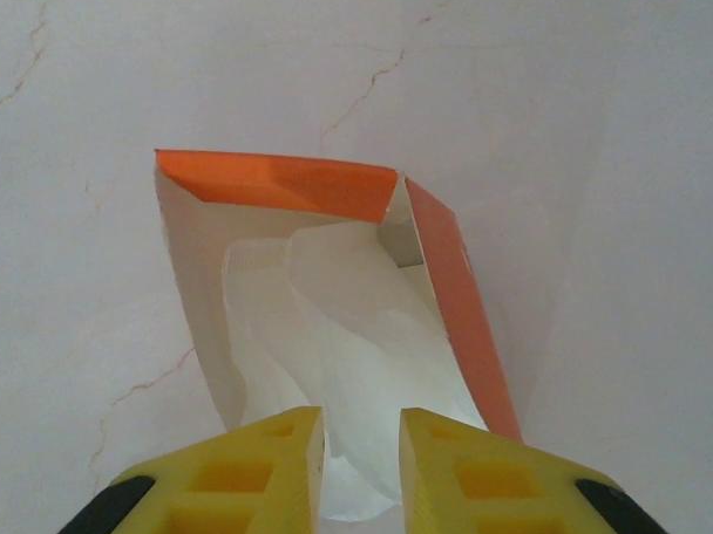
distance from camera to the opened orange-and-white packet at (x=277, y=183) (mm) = 91
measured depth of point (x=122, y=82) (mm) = 232
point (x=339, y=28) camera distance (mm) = 222
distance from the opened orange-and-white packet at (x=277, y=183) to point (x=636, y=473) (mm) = 205
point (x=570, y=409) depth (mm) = 203
